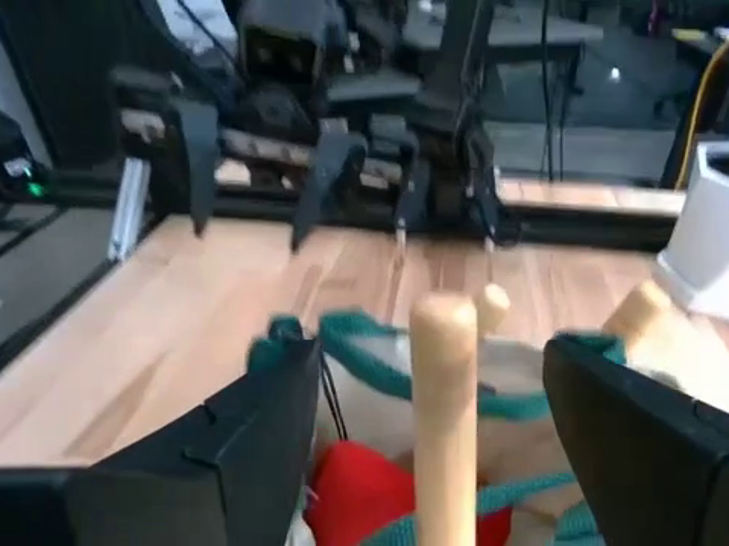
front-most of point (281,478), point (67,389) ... Point (281,478)
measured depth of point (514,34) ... 101.8cm
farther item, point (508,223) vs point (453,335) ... Point (508,223)
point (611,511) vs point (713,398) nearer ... Point (611,511)
